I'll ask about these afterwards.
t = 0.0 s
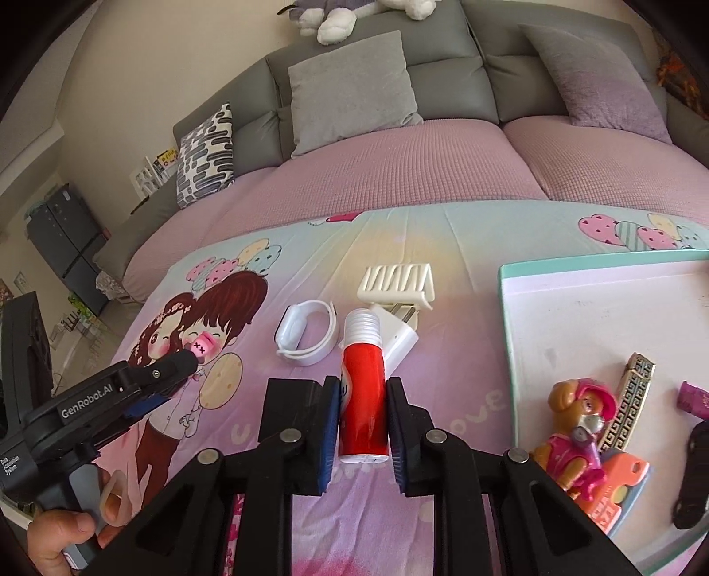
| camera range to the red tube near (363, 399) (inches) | 4.1 |
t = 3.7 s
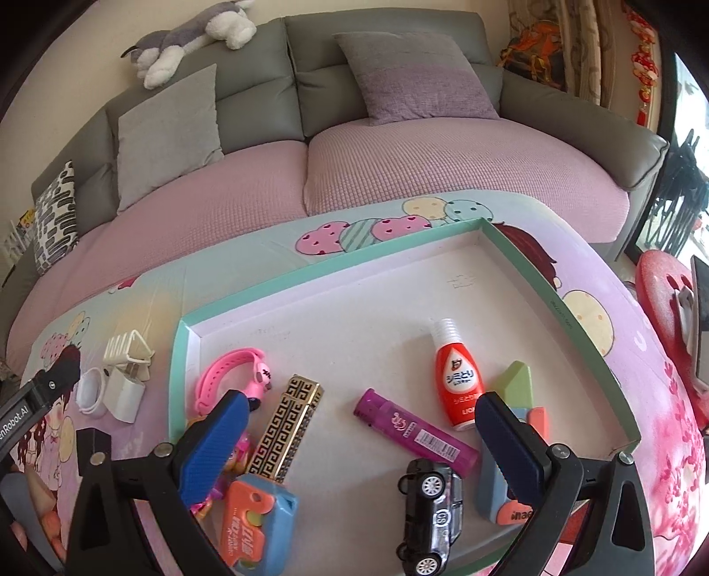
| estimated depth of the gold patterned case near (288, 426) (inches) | 5.9 |
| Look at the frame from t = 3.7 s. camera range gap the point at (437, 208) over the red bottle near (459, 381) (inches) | 5.7 |
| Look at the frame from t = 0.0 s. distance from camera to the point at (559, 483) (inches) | 3.0 |
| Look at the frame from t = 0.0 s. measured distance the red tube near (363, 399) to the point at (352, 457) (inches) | 0.9 |
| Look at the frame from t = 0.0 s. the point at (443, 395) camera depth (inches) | 6.7 |
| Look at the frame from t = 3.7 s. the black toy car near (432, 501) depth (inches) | 4.1 |
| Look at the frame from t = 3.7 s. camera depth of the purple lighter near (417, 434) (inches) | 5.6 |
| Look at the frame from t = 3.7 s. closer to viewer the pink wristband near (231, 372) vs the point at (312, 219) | pink wristband near (231, 372) |
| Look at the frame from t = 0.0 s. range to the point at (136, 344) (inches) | 13.8 |
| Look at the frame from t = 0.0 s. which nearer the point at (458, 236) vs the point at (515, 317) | point at (515, 317) |
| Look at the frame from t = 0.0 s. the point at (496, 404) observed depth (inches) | 6.0 |
